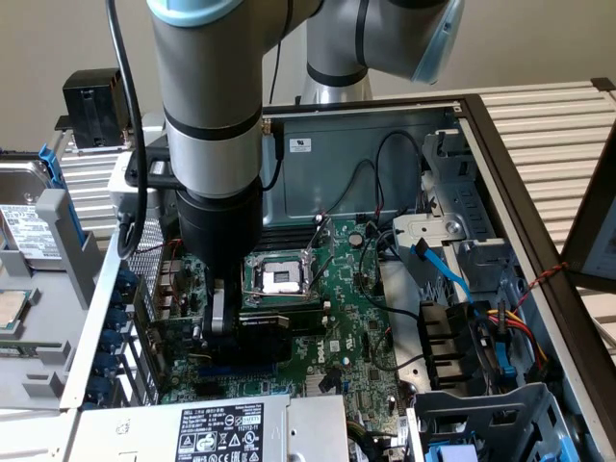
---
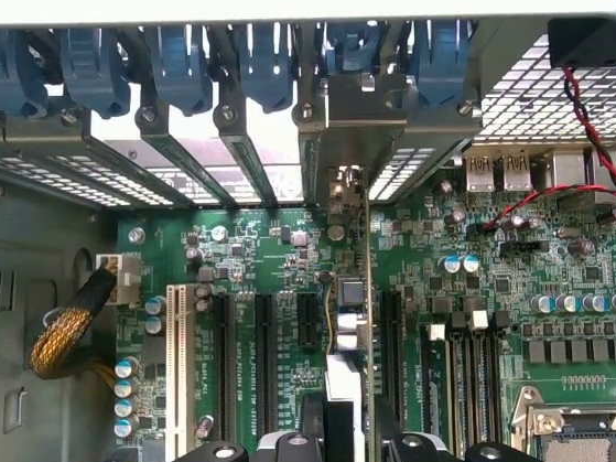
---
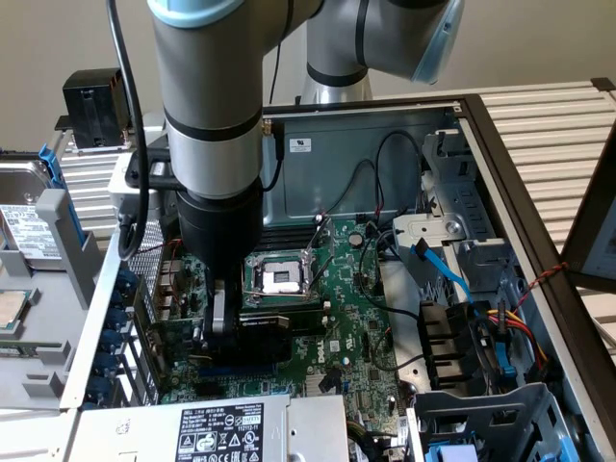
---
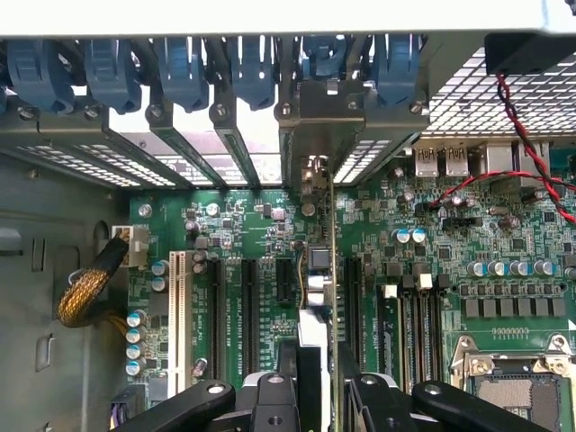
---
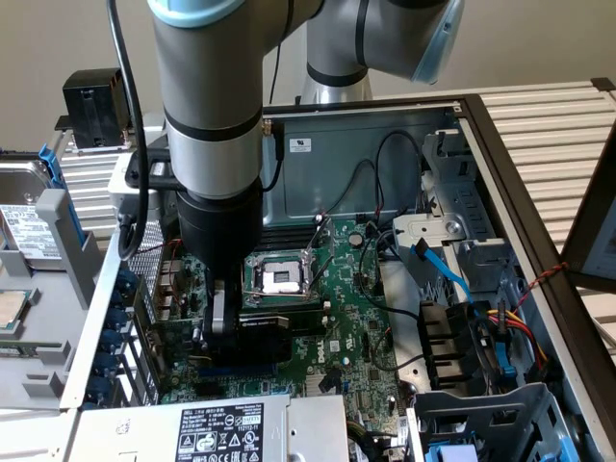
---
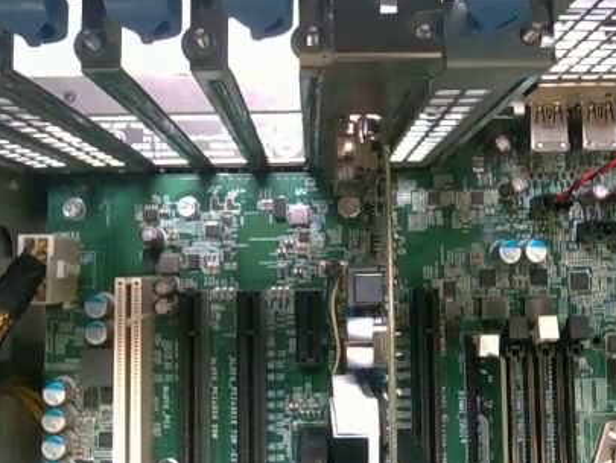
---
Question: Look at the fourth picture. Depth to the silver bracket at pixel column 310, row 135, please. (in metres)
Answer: About 0.120 m

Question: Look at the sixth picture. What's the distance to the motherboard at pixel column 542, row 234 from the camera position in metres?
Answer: About 0.216 m

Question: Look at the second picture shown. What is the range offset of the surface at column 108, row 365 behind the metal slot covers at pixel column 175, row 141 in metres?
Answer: About 0.088 m

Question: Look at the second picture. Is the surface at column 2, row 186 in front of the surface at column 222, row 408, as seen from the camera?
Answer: Yes

